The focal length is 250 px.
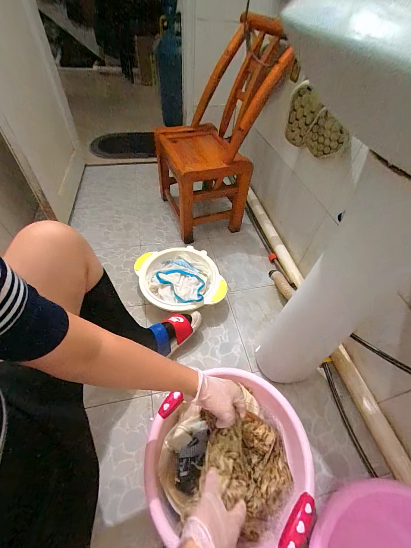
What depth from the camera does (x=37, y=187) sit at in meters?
0.89

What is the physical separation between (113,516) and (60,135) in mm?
1551

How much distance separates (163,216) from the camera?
4.003 ft

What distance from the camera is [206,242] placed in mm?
1159

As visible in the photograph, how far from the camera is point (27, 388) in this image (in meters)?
0.44

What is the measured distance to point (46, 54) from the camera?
1.09 m

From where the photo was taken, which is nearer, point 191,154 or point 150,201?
point 191,154

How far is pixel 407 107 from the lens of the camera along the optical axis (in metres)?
0.57

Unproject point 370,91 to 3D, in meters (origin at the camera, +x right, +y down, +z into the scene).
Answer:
(0.364, -0.402, 0.541)

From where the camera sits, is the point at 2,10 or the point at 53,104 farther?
the point at 53,104

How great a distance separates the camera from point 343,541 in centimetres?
53.6

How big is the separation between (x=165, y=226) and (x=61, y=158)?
27.29 inches

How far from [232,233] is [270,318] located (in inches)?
19.22

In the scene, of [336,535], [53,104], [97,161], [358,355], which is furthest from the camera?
[97,161]

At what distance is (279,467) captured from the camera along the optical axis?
50.8cm

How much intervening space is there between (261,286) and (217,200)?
402mm

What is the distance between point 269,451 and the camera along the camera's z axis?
52.3cm

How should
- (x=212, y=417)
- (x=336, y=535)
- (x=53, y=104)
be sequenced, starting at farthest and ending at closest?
(x=53, y=104)
(x=336, y=535)
(x=212, y=417)

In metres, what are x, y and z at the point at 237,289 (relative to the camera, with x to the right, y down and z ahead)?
(0.126, 0.060, 0.955)

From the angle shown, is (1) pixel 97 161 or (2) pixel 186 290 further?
(1) pixel 97 161

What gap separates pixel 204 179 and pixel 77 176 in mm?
866

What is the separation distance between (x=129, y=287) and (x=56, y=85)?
108.6 centimetres

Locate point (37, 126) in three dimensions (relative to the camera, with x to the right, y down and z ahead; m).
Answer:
(-0.811, -0.712, 1.187)
